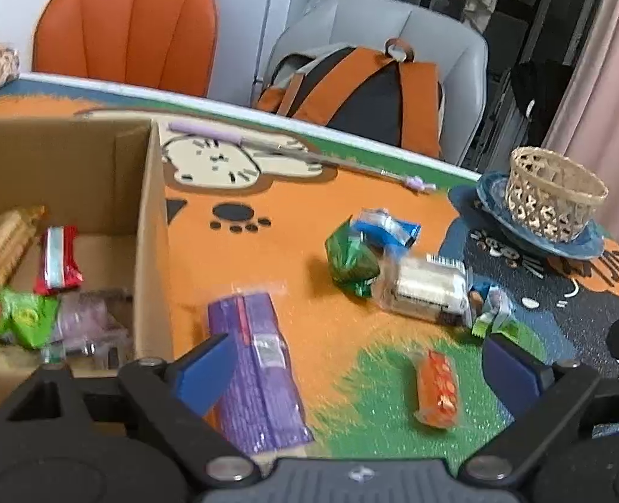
Which is nearer in depth, the purple packet at x=257, y=372 or the green packet at x=351, y=258? Use a full sentence.
=> Of the purple packet at x=257, y=372 and the green packet at x=351, y=258, the shallower in depth is the purple packet.
In three-dimensional space, how far apart are the orange packet at x=436, y=387 and the green packet at x=351, y=258, in centimeters? Use a full sentence.
=> As the crow flies, the orange packet at x=436, y=387 to the green packet at x=351, y=258 is 10.6 centimetres.
Which is nearer to us in this shot, the blue packet at x=385, y=227 or point x=439, y=223? Use a full sentence.
=> From the camera's viewpoint, the closer of the blue packet at x=385, y=227 and point x=439, y=223 is the blue packet at x=385, y=227.
Depth-wise, how much farther is the backpack at x=364, y=98 than the orange packet at x=436, y=387, in centimeters? Use a full sentence.
=> The backpack at x=364, y=98 sits deeper in the scene than the orange packet at x=436, y=387, by 53.4 centimetres.
Judging from the image, how far is the purple packet at x=257, y=372 from point x=517, y=454, in centimeters? Use a full sentence.
=> The 3D distance between the purple packet at x=257, y=372 and point x=517, y=454 comes to 18.3 centimetres.
Is it the case that point x=522, y=179 lies farther from the camera than point x=518, y=9? (Y/N)
=> N
Which is farther out, point x=25, y=180 or point x=517, y=454? Use a full sentence.
=> Out of point x=25, y=180 and point x=517, y=454, the one further from the camera is point x=25, y=180.
